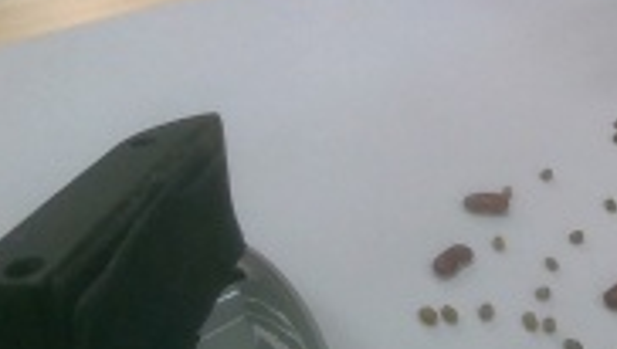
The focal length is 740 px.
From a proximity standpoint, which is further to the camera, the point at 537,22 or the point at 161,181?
the point at 537,22

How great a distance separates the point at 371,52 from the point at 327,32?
0.098 ft

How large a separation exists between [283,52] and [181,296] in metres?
0.29

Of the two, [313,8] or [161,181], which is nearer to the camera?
[161,181]

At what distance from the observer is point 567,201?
0.27m

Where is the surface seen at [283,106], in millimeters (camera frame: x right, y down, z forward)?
(-10, -30, 331)

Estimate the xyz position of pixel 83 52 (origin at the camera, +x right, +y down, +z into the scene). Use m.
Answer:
(-0.103, -0.059, 0.372)

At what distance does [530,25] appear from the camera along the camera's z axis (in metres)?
0.38

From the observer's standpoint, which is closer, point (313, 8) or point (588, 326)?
point (588, 326)

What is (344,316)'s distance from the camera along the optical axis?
0.792 feet

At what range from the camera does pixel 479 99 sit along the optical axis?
0.33 meters

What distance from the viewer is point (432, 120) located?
316 mm

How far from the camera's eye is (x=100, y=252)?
2.83 inches

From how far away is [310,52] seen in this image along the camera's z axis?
0.36 m

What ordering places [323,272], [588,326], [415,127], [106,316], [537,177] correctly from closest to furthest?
1. [106,316]
2. [588,326]
3. [323,272]
4. [537,177]
5. [415,127]

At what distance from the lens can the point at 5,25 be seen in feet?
1.43

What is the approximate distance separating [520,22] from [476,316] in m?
0.20

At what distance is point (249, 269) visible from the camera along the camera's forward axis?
0.781 feet

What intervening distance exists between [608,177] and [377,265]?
0.335 ft

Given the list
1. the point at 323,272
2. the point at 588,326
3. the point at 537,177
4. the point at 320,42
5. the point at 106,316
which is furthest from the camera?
the point at 320,42

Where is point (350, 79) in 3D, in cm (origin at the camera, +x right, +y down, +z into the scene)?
(2.0, -4.4, 34.4)

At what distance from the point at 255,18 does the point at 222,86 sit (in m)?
0.06
